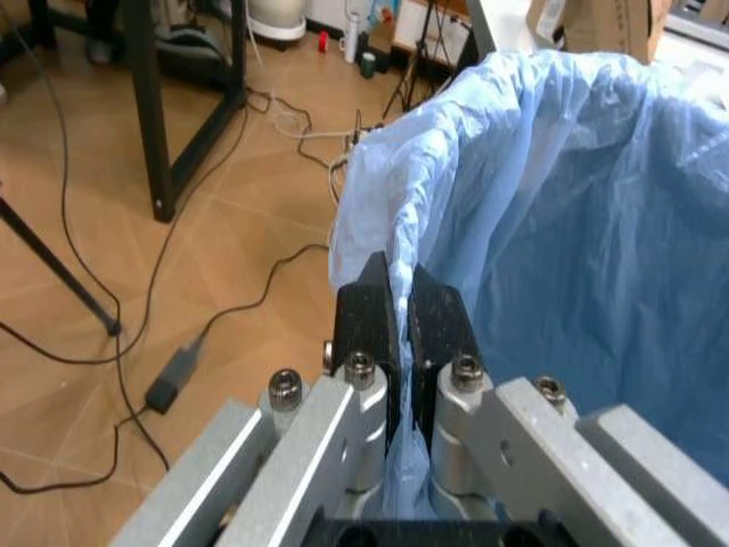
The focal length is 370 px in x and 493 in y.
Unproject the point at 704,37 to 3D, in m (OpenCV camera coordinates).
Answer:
(0.592, -0.309, 0.636)

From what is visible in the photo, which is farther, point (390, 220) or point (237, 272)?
point (237, 272)

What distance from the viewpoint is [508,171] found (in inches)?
6.43

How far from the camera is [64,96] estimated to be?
150.7cm

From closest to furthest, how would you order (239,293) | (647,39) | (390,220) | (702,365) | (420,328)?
(420,328) < (390,220) < (702,365) < (647,39) < (239,293)

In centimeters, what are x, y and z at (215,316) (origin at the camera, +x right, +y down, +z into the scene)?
(-42.4, 8.8, 106.0)

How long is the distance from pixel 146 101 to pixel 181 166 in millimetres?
310

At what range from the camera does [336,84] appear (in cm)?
212.0

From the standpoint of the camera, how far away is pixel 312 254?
4.223ft

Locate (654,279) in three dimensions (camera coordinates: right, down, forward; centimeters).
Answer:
(14.6, 0.2, 18.3)

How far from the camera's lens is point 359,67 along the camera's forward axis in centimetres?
233.9

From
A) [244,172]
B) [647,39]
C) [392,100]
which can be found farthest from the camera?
[392,100]

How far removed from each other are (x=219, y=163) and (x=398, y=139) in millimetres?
1496

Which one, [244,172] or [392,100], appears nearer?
[244,172]

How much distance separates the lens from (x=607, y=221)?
0.598ft

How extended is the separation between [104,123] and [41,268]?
636 millimetres

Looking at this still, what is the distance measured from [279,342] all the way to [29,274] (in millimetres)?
700

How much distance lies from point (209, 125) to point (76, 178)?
471 mm

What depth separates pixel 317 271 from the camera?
49.14 inches

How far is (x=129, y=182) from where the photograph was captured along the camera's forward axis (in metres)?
1.299

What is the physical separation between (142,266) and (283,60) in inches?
55.57

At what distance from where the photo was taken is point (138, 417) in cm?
85.6

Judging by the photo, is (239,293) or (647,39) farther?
(239,293)
